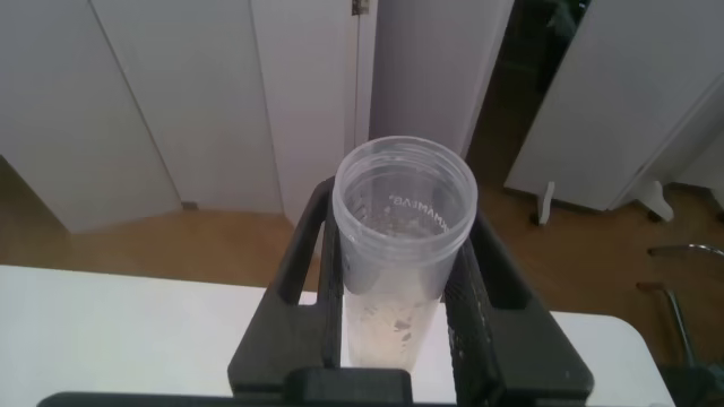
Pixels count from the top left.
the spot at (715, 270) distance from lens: 1.3m
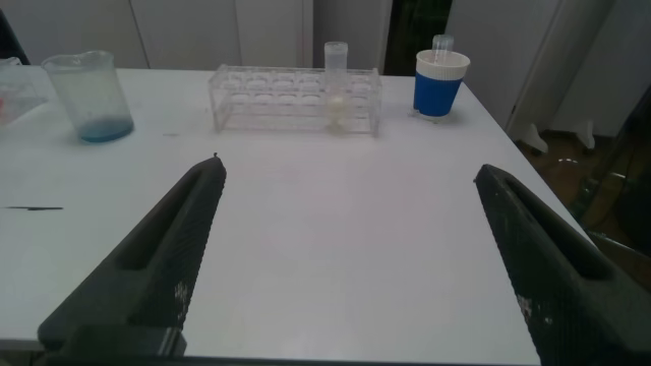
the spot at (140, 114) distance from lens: 0.5m
